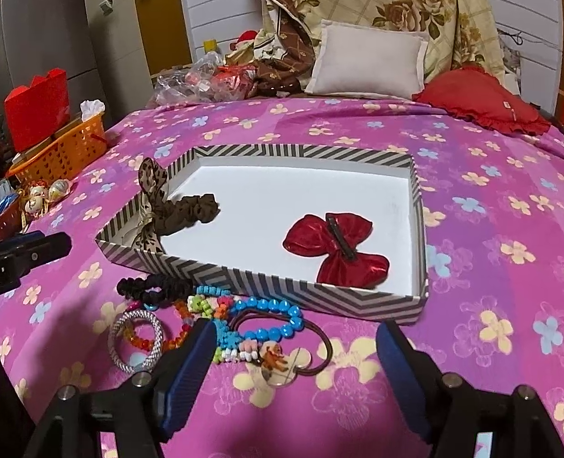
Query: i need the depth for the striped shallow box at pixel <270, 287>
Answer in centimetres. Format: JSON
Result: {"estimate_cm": 19.9}
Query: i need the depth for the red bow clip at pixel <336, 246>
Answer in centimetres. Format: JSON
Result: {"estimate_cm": 23.4}
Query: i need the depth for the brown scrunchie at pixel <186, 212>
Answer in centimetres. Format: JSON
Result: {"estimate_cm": 30.9}
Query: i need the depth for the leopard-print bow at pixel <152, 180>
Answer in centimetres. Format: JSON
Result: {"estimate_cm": 31.1}
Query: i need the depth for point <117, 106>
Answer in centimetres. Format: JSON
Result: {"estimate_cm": 157.0}
